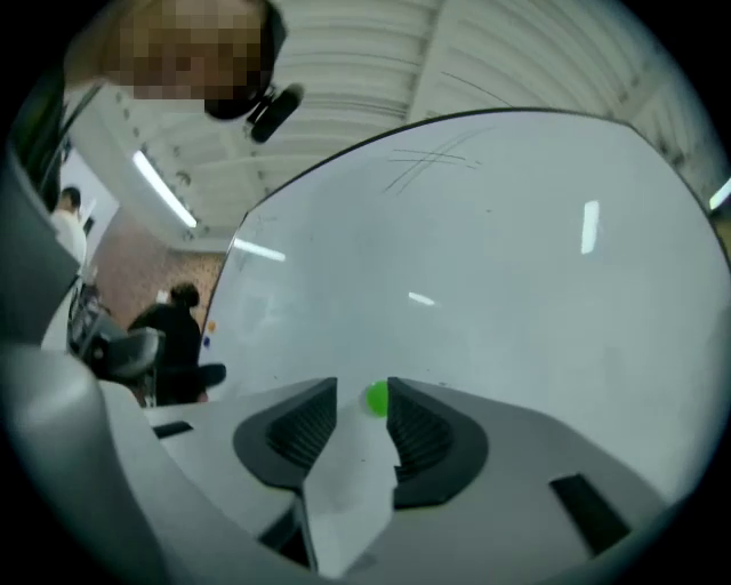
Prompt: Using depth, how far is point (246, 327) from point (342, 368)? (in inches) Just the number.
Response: 8.5

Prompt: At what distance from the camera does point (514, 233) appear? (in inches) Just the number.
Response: 5.1

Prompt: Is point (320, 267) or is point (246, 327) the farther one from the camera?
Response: point (246, 327)

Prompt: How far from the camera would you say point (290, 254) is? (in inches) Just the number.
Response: 10.8

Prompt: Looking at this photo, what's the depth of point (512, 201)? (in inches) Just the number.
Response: 5.5

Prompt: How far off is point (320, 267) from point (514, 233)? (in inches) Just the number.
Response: 8.9

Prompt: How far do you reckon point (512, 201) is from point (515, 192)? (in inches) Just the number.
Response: 0.7

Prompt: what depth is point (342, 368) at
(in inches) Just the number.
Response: 6.4

